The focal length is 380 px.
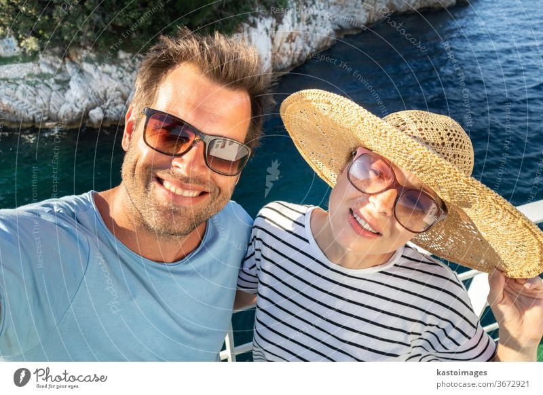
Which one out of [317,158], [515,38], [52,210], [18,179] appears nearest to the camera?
[52,210]

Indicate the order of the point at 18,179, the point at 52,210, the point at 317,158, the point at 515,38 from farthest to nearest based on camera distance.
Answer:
the point at 515,38 > the point at 18,179 > the point at 317,158 > the point at 52,210

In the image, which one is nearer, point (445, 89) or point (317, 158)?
point (317, 158)

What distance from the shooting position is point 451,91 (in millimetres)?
6422

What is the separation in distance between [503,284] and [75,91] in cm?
579

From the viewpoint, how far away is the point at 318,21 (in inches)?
248

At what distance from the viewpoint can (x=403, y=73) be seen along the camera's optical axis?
645 cm

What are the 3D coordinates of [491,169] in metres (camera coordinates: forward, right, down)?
(5.00, 2.91, -0.37)

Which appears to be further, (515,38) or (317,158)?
(515,38)

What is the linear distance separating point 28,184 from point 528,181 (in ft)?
21.6

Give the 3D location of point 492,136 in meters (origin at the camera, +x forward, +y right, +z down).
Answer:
(5.38, 3.14, -0.87)

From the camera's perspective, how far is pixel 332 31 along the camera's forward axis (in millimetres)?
6348

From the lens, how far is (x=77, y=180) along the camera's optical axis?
504 centimetres

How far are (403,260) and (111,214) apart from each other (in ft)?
1.72

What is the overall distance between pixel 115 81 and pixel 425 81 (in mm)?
4984

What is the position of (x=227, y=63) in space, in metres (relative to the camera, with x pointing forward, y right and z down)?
(0.66, -0.08, -0.23)

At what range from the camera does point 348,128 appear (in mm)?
674

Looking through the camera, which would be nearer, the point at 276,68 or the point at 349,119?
the point at 349,119

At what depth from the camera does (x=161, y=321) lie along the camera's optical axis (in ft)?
2.12

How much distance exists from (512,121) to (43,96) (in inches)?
267

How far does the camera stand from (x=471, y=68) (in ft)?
21.2

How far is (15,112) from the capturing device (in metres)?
5.24

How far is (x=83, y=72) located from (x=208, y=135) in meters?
5.64
